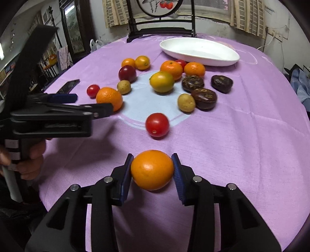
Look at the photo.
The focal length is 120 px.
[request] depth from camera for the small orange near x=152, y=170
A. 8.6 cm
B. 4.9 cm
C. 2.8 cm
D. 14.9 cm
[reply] A
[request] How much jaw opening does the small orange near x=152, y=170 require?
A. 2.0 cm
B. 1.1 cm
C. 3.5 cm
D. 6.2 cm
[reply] C
